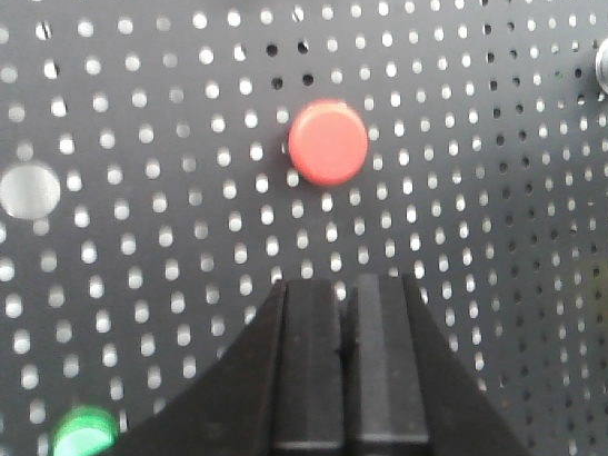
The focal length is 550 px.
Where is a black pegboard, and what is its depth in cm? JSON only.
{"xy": [500, 221], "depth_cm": 32.3}
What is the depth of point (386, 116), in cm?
28.8
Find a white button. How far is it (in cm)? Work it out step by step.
Location: (28, 191)
Edges: (30, 164), (30, 220)
Size in the image = 220 - 164 = 56 px
Actual size: about 2.4 cm
Depth = focal length * actual size / size in the image = 550 * 2.4 / 56 = 23.6 cm
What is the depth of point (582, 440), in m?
0.36
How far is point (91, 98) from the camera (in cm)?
23.5
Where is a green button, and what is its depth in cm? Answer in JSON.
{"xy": [83, 434], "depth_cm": 23.2}
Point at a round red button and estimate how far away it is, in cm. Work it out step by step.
Location: (328, 142)
Edges: (328, 99), (328, 185)
Size in the image = 185 - 99 = 86 px
Actual size: about 4.0 cm
Depth = focal length * actual size / size in the image = 550 * 4.0 / 86 = 25.6 cm
